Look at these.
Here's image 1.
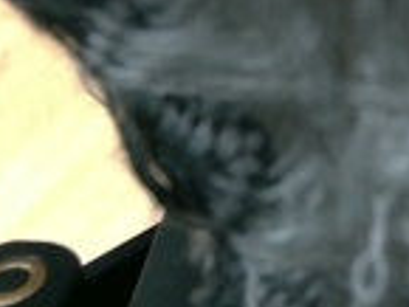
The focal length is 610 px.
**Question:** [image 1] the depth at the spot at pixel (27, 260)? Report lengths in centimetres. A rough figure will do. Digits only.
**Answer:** 7

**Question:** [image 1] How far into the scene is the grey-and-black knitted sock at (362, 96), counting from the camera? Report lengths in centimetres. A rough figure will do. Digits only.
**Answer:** 5

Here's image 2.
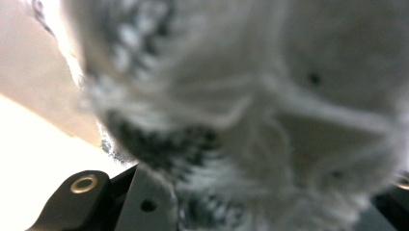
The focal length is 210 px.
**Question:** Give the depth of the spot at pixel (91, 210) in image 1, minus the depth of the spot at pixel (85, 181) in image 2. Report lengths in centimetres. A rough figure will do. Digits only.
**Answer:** 19

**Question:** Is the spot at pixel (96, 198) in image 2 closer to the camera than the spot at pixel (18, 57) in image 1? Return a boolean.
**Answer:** true

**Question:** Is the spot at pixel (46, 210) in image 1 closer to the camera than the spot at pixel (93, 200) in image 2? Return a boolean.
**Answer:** false

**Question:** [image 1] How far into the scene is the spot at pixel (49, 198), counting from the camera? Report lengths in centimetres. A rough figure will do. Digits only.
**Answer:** 27

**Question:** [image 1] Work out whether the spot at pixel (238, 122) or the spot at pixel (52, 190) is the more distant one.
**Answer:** spot at pixel (52, 190)

